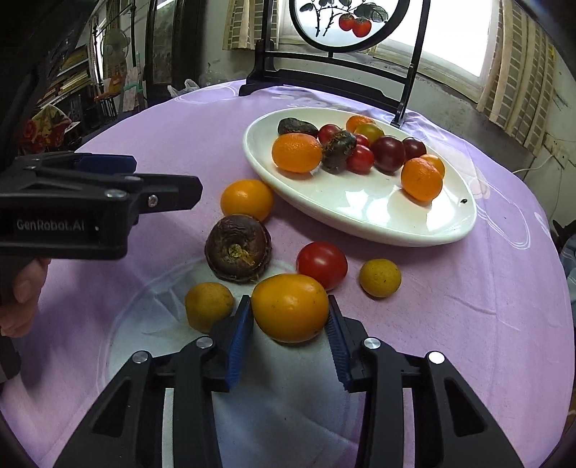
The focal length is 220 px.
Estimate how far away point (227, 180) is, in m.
0.200
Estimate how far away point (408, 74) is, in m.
0.265
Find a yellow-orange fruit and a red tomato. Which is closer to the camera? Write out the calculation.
Yellow-orange fruit: at (289, 306), depth: about 9.6 cm
Red tomato: at (322, 263), depth: about 12.3 cm
Compare the depths: 9.6 < 12.3
Answer: yellow-orange fruit
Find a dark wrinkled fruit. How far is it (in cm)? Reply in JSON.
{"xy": [237, 248], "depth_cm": 12.9}
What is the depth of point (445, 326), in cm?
12.3
